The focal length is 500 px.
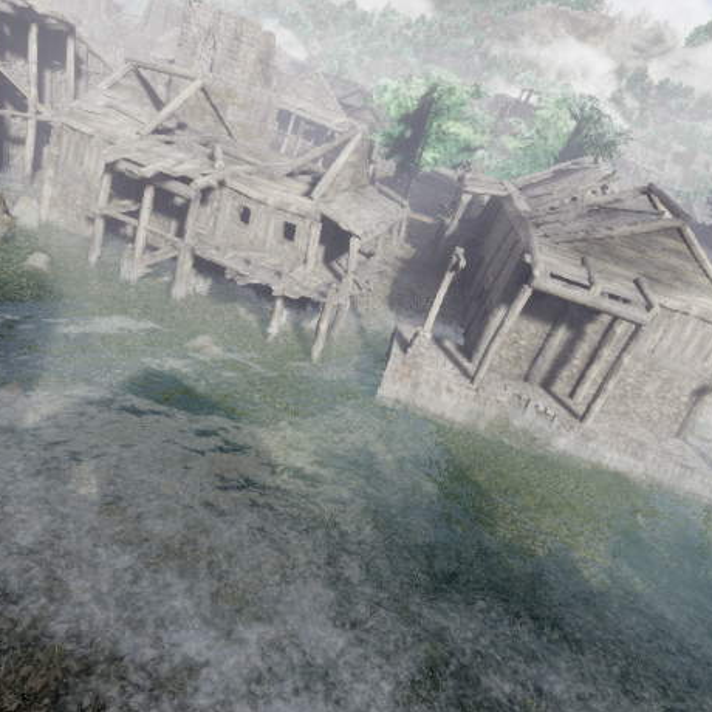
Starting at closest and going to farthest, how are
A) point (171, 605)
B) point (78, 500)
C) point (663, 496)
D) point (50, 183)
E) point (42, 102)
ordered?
point (171, 605), point (78, 500), point (663, 496), point (50, 183), point (42, 102)

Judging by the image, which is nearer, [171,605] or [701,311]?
[171,605]

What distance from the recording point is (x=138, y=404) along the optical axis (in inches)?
616

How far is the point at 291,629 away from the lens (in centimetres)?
1066

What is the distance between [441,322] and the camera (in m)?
26.8

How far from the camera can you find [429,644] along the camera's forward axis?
1128 centimetres

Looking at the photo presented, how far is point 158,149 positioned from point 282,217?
663 centimetres

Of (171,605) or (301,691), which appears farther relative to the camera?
(171,605)

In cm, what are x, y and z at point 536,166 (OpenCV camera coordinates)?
(1369, -1447, 3640)

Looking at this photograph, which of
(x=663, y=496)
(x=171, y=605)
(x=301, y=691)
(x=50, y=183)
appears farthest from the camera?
(x=50, y=183)

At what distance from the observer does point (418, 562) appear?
1330 cm

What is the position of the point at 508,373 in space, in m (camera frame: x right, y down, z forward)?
(6.77, 0.70, 22.00)

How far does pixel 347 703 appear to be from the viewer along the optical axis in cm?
967

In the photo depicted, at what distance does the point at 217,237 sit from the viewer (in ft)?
76.0

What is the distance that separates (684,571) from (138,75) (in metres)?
34.0

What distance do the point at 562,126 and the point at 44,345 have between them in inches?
1405

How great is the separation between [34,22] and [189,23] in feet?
42.6

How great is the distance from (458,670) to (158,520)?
742cm

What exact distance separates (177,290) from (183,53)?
80.2 ft

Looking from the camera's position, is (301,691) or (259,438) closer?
(301,691)

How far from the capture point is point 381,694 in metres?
10.0

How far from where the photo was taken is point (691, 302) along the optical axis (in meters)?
19.6

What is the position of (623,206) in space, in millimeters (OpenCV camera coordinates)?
(10997, -6204, 19852)
